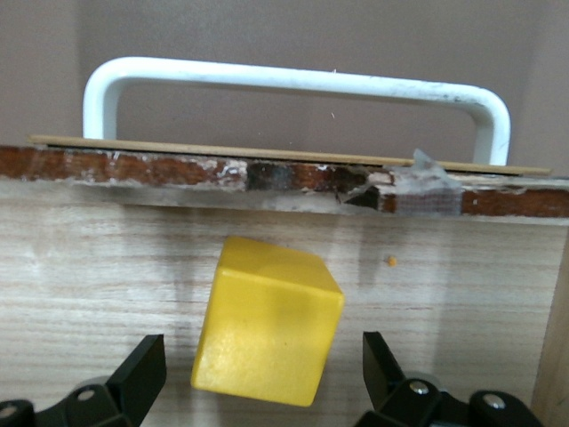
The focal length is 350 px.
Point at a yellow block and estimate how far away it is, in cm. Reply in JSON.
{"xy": [276, 306], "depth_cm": 12.6}
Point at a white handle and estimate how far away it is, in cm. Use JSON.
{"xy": [117, 73], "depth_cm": 12.3}
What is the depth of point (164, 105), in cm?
25.7
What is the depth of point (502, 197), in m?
0.104
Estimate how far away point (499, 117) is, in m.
0.137
